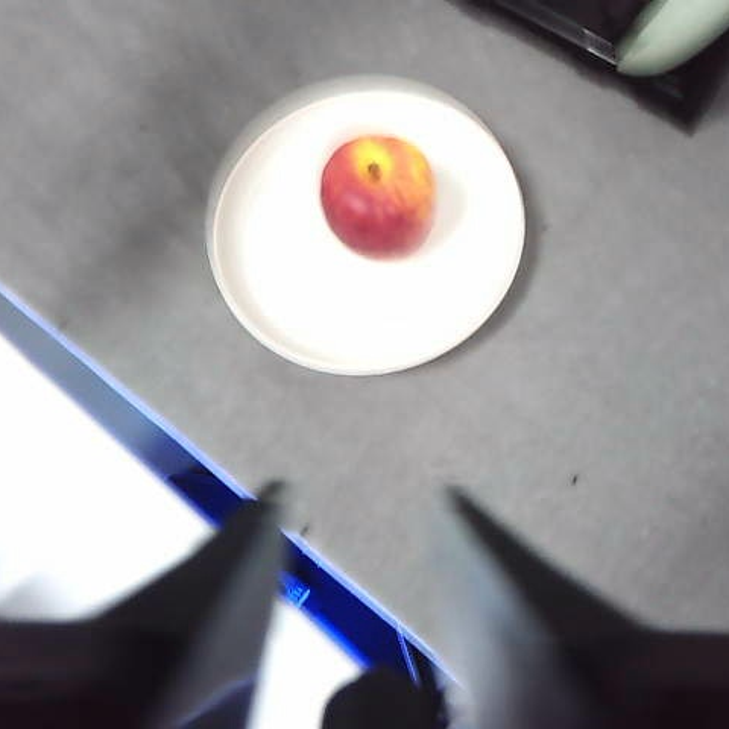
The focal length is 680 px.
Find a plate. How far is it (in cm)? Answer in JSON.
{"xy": [343, 312], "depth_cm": 44.4}
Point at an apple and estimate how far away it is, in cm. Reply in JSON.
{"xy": [377, 178], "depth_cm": 39.1}
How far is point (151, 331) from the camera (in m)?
0.460
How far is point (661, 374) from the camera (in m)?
0.418
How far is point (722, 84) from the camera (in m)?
0.466
